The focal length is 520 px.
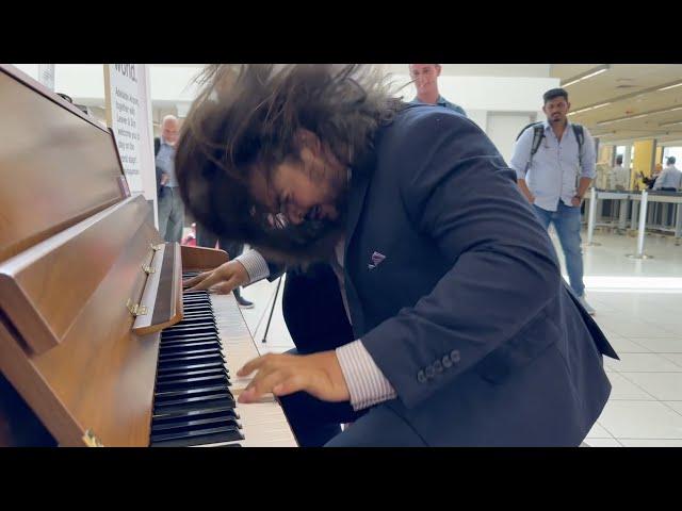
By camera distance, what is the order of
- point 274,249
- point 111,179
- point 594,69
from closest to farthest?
point 274,249 < point 111,179 < point 594,69

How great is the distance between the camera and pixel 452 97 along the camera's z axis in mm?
7988

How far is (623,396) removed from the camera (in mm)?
2957

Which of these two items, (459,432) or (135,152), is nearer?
(459,432)

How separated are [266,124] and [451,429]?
0.64 metres

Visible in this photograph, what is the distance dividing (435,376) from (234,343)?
1.81 ft

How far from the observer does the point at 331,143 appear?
39.9 inches

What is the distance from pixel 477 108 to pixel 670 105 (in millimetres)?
11881

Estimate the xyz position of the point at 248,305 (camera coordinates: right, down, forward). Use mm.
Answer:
(-798, 429, 4516)

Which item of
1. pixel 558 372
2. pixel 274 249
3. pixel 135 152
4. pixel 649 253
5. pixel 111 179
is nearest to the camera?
pixel 558 372

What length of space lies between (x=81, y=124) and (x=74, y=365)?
883 mm

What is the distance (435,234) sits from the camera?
0.92 metres

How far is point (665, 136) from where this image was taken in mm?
25031

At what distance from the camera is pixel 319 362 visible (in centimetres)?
84

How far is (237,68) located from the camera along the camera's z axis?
0.97 metres

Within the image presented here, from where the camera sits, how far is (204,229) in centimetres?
122

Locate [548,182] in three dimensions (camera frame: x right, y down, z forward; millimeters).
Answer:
(1757, -619, 4418)

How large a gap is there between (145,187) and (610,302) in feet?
14.2

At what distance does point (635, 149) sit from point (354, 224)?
78.0 ft

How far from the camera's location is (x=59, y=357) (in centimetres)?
63

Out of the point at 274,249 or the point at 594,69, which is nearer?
the point at 274,249

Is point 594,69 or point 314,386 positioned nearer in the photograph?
point 314,386

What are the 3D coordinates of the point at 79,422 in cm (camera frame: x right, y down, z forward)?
(-29, 19, 58)
